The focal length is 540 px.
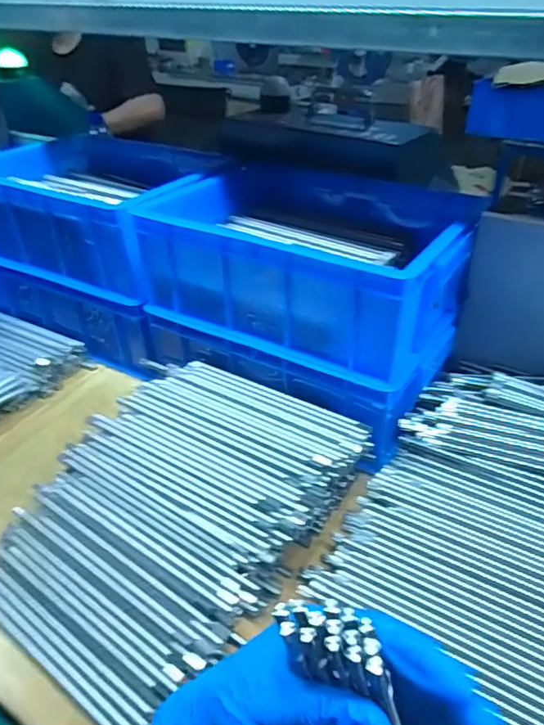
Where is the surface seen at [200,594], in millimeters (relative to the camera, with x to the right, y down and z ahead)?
(-61, 197, 458)

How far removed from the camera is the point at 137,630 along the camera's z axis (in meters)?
0.45

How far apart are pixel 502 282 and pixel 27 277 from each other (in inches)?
26.85

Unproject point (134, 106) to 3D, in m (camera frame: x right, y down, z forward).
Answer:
(-0.396, -0.742, 1.626)

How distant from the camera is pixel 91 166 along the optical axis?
3.112 feet

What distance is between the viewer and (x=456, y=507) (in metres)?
0.53

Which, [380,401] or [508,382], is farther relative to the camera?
[508,382]

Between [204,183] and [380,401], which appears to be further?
[204,183]

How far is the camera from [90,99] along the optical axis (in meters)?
1.76

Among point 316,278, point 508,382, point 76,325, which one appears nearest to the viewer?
point 316,278

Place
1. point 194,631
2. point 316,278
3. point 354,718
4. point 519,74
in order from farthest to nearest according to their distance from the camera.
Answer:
point 519,74 > point 316,278 > point 194,631 > point 354,718

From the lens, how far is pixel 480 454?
1.843ft

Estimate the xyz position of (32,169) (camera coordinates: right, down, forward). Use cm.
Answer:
(-37.9, -30.5, 89.4)

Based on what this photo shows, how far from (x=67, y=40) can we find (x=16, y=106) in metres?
0.66

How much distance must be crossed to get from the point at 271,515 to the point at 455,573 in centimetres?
17.7

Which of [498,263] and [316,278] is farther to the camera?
[498,263]

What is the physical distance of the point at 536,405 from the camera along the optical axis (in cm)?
59.6

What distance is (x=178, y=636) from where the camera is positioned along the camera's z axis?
0.44 meters

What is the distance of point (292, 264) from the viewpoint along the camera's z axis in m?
0.54

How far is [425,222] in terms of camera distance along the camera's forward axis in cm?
68.5

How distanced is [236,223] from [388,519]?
16.97 inches

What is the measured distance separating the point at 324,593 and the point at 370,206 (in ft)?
1.58

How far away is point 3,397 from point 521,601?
63.3 centimetres
